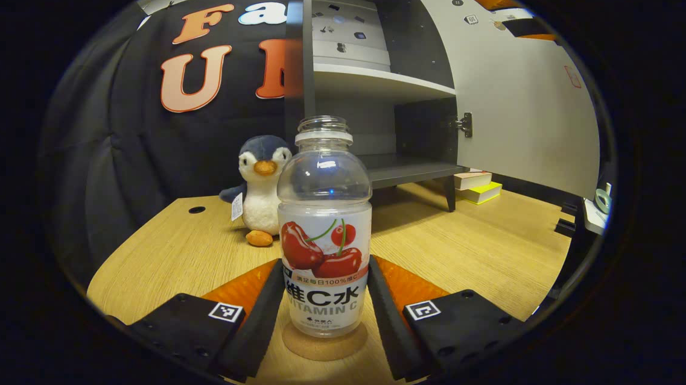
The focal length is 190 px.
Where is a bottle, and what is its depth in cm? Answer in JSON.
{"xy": [324, 237], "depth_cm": 10.3}
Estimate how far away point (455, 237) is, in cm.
29.7
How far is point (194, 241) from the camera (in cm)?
32.7
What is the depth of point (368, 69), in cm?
26.2
